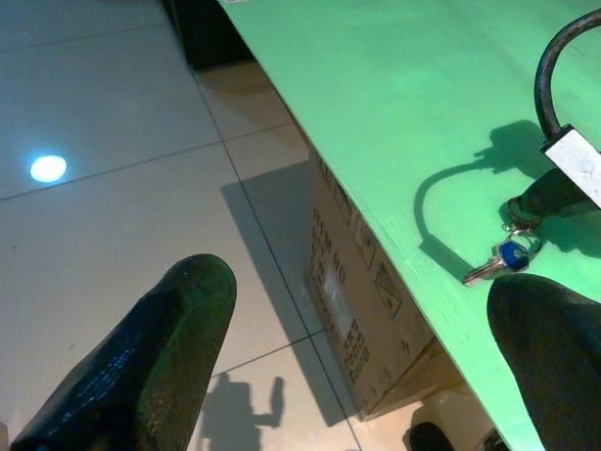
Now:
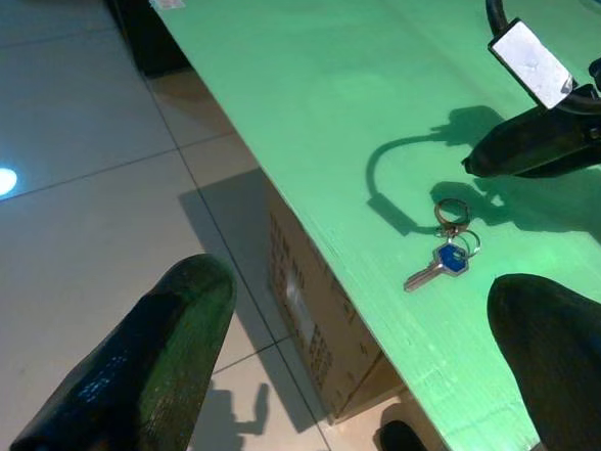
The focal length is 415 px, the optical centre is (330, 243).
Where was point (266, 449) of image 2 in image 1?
[294, 441]
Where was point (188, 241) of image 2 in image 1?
[229, 231]
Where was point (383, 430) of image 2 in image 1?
[413, 430]
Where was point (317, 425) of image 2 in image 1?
[347, 421]
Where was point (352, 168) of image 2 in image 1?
[411, 161]
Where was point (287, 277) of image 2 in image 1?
[326, 271]
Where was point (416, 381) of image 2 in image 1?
[474, 375]
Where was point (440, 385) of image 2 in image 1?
[498, 380]
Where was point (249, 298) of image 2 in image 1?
[286, 290]
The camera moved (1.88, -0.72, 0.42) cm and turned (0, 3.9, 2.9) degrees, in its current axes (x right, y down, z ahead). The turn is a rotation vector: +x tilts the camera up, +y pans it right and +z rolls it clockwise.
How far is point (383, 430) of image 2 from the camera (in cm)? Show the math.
Match in image 1: (413, 430)
Lens distortion: small
With the camera's turn undone = (413, 430) rotated by (0, -3.9, -2.9) degrees = (393, 424)
Parallax in x = 393 − 383 = 10 px
Pixels from centre = 393 − 330 = 63 px
Depth = (focal length × move right − pixels from centre × move ahead) / parallax = (415 × 1.88 − 63 × 0.42) / 10 = (780.2 − 26.46) / 10 = 753.74 / 10 = 75.4 cm
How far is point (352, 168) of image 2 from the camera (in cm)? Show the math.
Match in image 1: (411, 161)
Lens distortion: small
With the camera's turn undone = (411, 161) rotated by (0, -3.9, -2.9) degrees = (378, 159)
Parallax in x = 378 − 352 = 26 px
Pixels from centre = 378 − 330 = 48 px
Depth = (focal length × move right − pixels from centre × move ahead) / parallax = (415 × 1.88 − 48 × 0.42) / 26 = (780.2 − 20.16) / 26 = 760.04 / 26 = 29.2 cm
